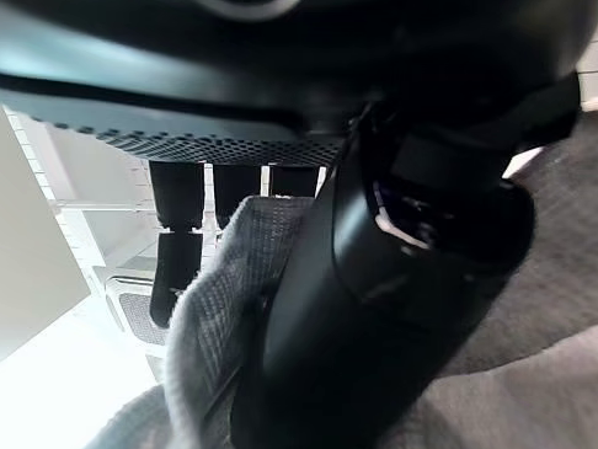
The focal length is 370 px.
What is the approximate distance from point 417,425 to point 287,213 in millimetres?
52

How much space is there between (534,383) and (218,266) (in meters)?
0.075

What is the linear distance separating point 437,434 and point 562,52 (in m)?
0.069

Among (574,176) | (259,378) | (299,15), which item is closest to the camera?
(299,15)

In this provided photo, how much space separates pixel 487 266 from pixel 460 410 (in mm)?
43

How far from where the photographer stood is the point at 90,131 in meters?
0.070

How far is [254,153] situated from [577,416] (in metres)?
0.087

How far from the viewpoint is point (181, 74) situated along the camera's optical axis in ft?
0.174

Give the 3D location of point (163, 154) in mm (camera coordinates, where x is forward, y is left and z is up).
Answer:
(85, 31, 16)

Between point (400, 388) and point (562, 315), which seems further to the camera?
point (562, 315)

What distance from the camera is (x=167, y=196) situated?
12.9cm

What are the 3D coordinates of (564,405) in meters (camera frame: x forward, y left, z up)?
(0.081, -0.056, -0.038)

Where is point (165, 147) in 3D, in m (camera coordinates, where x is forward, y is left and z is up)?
(0.079, 0.029, 0.017)

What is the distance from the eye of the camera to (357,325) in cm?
5.8

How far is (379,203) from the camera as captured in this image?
0.177ft

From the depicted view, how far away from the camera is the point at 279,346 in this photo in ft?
0.223

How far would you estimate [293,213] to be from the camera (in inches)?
3.44

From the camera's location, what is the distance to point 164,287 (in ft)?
0.433

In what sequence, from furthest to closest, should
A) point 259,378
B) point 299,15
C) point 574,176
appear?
point 574,176, point 259,378, point 299,15

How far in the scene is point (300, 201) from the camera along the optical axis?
3.53 inches

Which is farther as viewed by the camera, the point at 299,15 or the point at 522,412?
the point at 522,412

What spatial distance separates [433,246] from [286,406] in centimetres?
4.2
